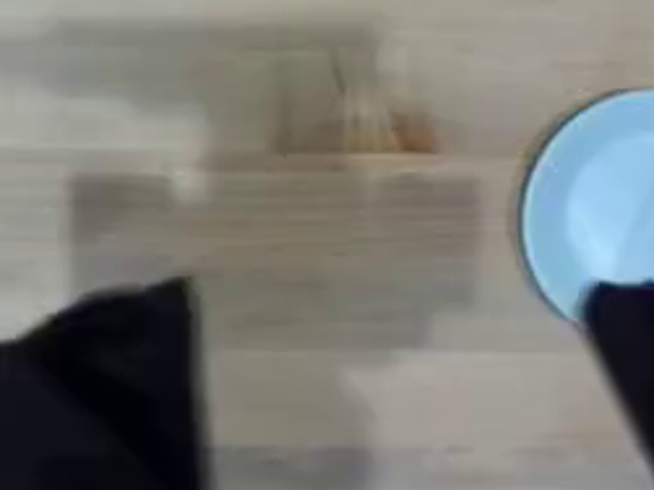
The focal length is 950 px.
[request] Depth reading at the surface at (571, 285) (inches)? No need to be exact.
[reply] 18 inches or so.
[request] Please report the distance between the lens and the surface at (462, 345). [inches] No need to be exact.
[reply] Roughly 18 inches.
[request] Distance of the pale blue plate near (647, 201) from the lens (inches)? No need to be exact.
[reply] Approximately 18 inches.
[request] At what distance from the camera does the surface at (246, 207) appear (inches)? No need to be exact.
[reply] I'd say 17 inches.
